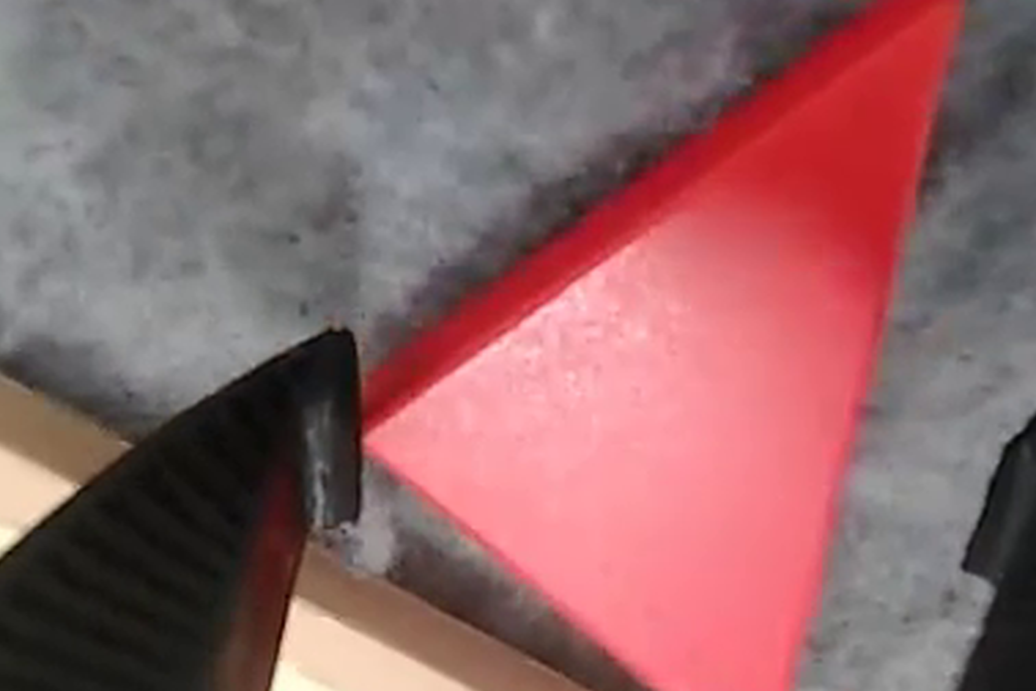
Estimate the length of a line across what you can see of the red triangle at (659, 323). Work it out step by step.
Actual size ~ 3.7 cm
Opposite edges: (493, 282), (873, 377)
Apparent size = sqrt((873 - 493)**2 + (377 - 282)**2) = 392 px
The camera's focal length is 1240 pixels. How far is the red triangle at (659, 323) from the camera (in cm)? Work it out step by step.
Depth = focal length * actual size / apparent size = 1240 * 3.7 / 392 = 11.7 cm
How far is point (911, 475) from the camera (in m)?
0.140
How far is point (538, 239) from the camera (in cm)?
12.5
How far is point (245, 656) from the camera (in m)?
0.094
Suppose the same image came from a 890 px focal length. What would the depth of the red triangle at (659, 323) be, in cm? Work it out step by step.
Depth = focal length * actual size / apparent size = 890 * 3.7 / 392 = 8.4 cm
